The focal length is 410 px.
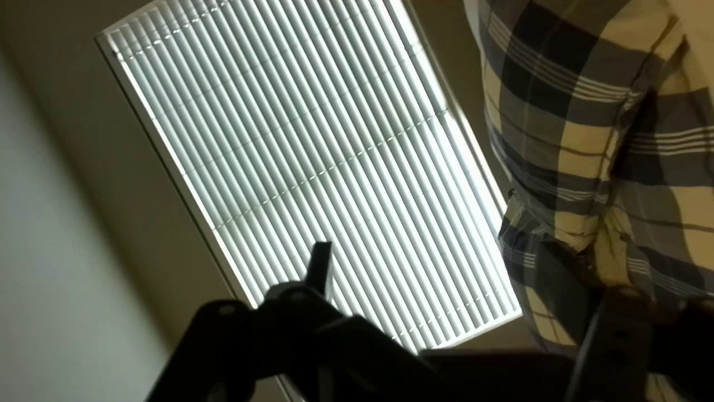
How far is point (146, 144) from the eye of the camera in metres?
1.584

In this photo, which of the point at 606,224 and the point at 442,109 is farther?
the point at 442,109

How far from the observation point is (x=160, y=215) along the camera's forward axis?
1.624 m

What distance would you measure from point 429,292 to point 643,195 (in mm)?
1064

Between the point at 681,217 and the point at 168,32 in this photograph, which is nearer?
the point at 681,217

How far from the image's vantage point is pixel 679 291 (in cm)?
77.4

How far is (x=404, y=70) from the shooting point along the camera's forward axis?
5.180ft

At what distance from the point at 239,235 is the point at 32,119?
0.865m

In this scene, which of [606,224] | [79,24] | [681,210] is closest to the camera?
[681,210]

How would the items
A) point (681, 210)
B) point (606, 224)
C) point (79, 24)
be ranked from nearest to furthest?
point (681, 210) < point (606, 224) < point (79, 24)

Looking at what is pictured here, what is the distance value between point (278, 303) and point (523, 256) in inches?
48.68

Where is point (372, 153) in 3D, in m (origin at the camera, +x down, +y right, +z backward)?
(-0.200, 0.051, -1.617)

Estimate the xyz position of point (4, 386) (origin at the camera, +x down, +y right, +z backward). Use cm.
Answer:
(50.2, -97.6, -112.5)

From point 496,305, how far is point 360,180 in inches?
30.91

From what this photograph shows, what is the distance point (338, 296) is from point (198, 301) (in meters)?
0.577

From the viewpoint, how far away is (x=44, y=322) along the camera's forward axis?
50.41 inches

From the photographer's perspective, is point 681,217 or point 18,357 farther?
point 18,357

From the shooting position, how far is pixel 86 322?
1404 millimetres

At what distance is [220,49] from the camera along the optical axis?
5.069 feet

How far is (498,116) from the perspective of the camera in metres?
0.889

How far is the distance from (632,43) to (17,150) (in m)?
1.782

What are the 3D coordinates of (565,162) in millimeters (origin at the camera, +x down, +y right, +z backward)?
(-81, 404, -803)

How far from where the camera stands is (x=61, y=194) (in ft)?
4.946
